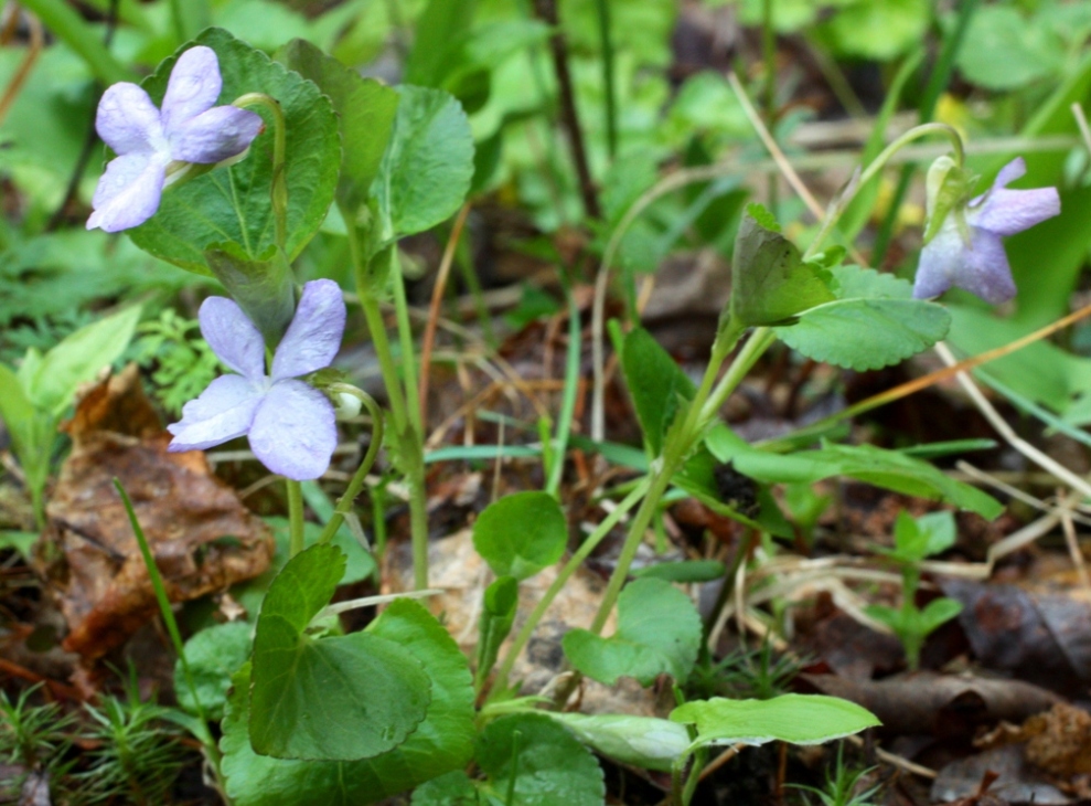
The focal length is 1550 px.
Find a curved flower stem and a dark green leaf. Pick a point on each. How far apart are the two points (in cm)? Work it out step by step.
Curved flower stem: at (563, 580), depth: about 19.0 cm
Dark green leaf: at (328, 675), depth: about 16.7 cm
Difference in the image plane: about 2.7 cm
Depth difference = 19.0 - 16.7 = 2.3 cm
Straight-line distance = sqrt(difference in the image plane^2 + depth difference^2) = sqrt(2.7^2 + 2.3^2) = 3.5 cm
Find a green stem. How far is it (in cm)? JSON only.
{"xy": [171, 627], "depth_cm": 18.6}
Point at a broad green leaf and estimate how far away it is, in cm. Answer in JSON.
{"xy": [375, 772], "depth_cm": 17.1}
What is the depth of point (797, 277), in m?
0.164
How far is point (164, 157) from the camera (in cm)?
15.5
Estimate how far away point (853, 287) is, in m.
0.183
